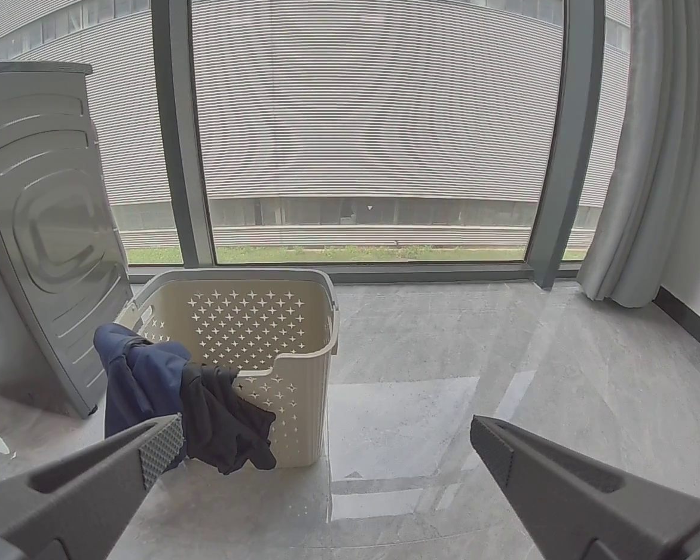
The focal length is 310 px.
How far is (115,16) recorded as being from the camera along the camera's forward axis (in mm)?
679

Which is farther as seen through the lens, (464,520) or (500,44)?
(500,44)

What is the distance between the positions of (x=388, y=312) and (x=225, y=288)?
638 mm

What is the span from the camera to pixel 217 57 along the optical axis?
84.9cm

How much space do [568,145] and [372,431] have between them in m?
1.253

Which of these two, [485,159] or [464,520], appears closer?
[464,520]

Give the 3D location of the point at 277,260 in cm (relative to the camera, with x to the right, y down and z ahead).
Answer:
(-30.5, -8.2, 128.0)

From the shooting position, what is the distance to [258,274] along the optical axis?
2.018 ft

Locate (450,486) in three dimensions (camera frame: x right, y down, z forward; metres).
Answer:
(0.217, 0.432, 0.577)

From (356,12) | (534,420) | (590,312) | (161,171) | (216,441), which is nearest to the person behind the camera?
(216,441)

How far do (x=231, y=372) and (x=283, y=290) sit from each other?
0.805 ft

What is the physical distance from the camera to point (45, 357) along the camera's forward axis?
470mm

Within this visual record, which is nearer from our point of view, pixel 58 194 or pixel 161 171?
pixel 58 194

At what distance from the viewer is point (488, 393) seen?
0.799 meters

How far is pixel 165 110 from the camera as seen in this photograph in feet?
2.605

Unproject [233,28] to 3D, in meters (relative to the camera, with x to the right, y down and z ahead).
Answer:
(-0.375, -0.846, 0.807)

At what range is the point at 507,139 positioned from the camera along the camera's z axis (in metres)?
1.115

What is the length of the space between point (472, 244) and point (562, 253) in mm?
405

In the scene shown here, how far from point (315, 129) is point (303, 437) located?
0.965 meters

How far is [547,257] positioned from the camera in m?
1.251

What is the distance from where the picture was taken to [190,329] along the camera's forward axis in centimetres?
65.6

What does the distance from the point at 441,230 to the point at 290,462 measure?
1.055 m

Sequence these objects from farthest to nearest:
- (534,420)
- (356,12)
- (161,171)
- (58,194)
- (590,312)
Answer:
1. (590,312)
2. (161,171)
3. (356,12)
4. (534,420)
5. (58,194)
